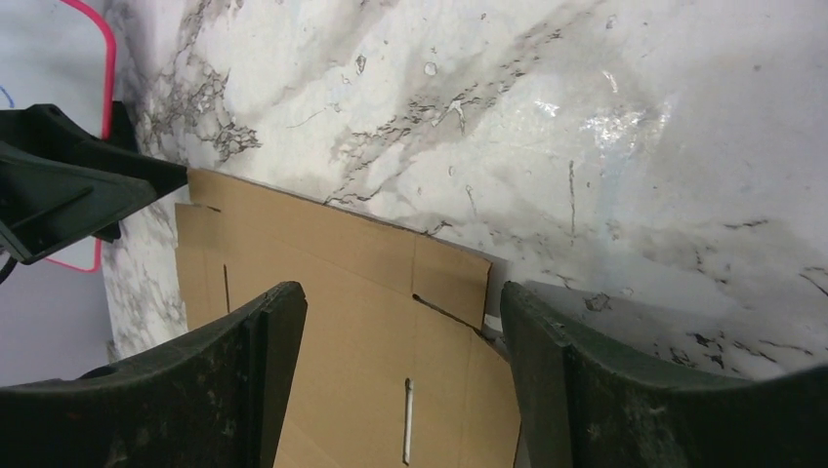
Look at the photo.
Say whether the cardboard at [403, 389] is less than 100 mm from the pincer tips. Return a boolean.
true

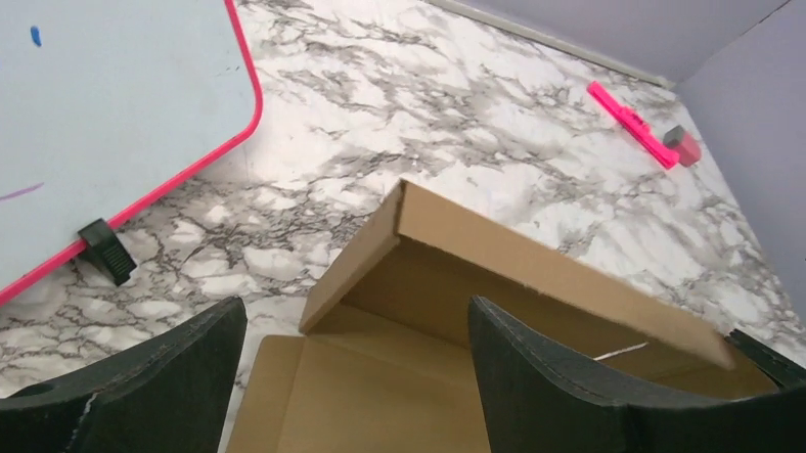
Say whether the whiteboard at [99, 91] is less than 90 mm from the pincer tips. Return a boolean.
false

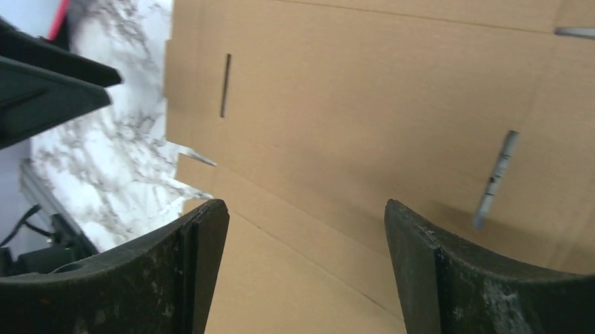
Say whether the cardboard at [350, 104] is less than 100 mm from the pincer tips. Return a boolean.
true

